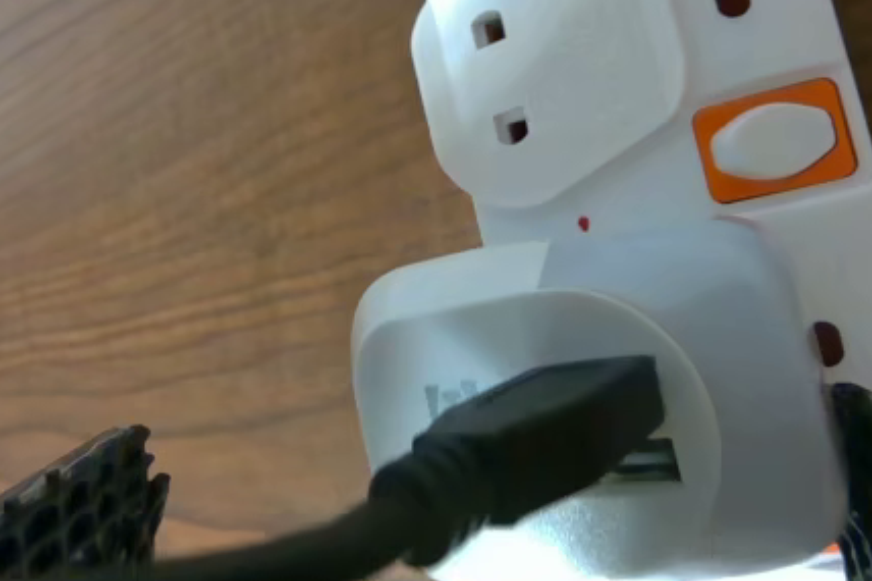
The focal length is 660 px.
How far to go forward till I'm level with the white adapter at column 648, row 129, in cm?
2.9 centimeters.
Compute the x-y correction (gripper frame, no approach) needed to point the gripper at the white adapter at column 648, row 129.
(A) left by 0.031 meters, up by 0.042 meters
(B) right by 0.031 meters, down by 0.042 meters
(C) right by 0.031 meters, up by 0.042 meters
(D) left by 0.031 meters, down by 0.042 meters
(C)
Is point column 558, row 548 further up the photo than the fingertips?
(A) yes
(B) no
(B)
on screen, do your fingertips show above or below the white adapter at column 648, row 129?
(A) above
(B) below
(B)
